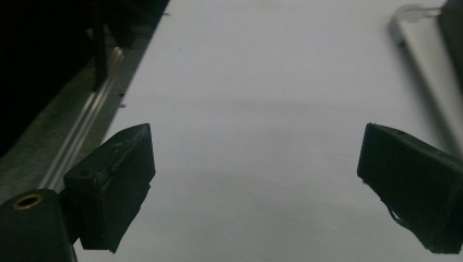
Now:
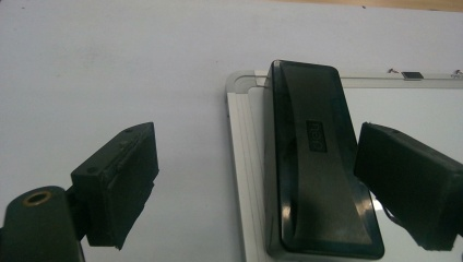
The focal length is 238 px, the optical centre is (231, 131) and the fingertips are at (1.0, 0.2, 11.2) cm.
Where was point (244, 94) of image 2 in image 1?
[414, 23]
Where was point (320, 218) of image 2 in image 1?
out of view
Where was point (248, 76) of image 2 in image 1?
[416, 9]
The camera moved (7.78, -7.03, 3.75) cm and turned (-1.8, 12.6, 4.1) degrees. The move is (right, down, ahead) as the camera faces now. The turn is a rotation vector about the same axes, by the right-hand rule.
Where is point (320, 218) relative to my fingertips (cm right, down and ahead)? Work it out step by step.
Match in image 1: out of view, so can't triangulate
Depth ≈ 11.8 cm
Right of the camera = (x - centre x) · depth / focal length = (320 - 231) · 11.8 / 238 = 4.4 cm
Down from the camera = (y - centre y) · depth / focal length = (218 - 131) · 11.8 / 238 = 4.3 cm
Offset = (right, down, depth) - fingertips = (4.4, 4.3, 11.8) - (1.0, 0.2, 11.2) = (3.4, 4.1, 0.6) cm
If I closed now, would that point be between the fingertips? no
